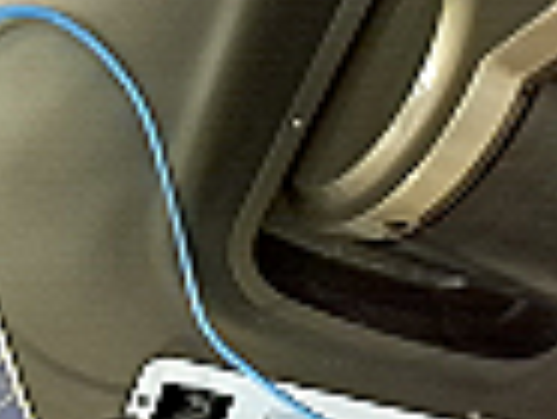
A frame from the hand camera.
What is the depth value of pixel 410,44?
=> 0.184m
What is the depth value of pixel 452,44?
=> 0.171m
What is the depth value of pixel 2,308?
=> 0.229m
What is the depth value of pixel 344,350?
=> 0.294m
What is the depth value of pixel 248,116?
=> 0.235m
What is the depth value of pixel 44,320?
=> 0.238m
